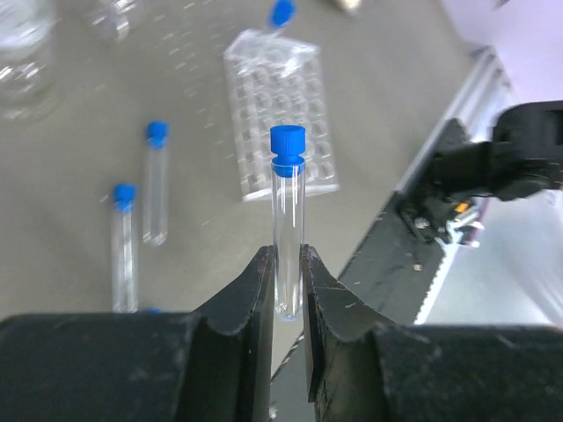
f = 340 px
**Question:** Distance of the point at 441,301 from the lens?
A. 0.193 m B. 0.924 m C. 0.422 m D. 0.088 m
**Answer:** C

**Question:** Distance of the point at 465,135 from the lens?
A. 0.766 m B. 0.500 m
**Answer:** B

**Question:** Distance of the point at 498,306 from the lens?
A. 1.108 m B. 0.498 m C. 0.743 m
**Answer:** B

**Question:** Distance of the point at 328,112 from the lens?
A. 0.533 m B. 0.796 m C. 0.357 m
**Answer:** C

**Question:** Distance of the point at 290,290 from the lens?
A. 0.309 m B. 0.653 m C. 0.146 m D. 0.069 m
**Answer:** C

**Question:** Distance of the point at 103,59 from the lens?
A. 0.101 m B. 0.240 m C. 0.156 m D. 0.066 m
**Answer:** B

